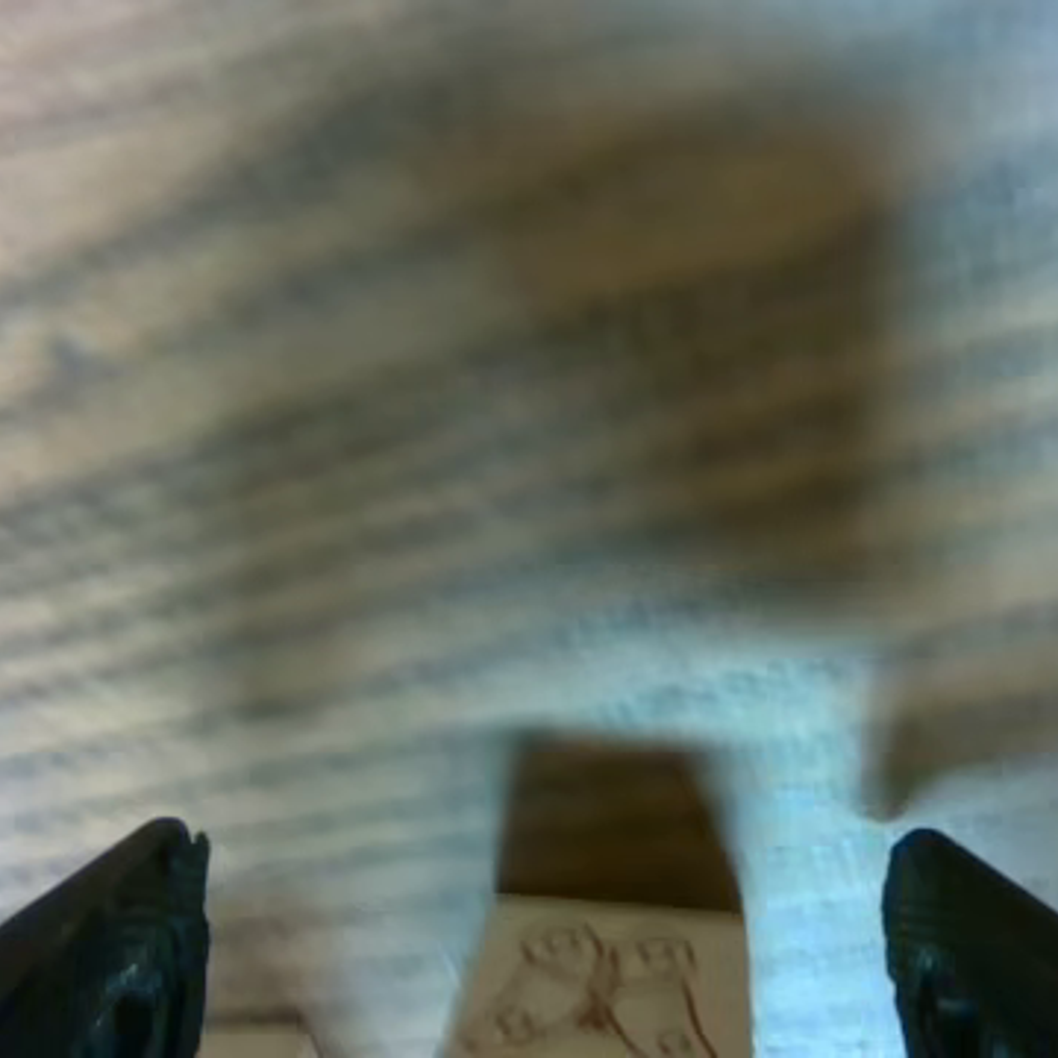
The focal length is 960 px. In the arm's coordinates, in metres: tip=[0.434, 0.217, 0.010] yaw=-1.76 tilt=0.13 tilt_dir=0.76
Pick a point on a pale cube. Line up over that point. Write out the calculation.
Pale cube: pixel (595, 994)
Going straight down, the gripper lands at: (583, 787)
Gap right in the image ≈ 0.003 m
Gap up in the image ≈ -0.015 m
Image right, in the arm's axes = (cos(yaw), sin(yaw)) = (cos(-1.76), sin(-1.76)) = (-0.188, -0.982)
Image up, in the arm's axes = (-sin(yaw), cos(yaw)) = (0.982, -0.188)
Move = gap right · image right + gap up · image up = 0.003 · (-0.188, -0.982) + (-0.015) · (0.982, -0.188) = (-0.015, 0.000) m
Goal = tip + move = (0.434, 0.217) + (-0.015, 0.000) = (0.419, 0.217) m
Length of the move = √((-0.015)² + 0.000²) = 0.015 m
Lined up to begin with (within 0.02 m)? 0.015 < 0.02, so yes
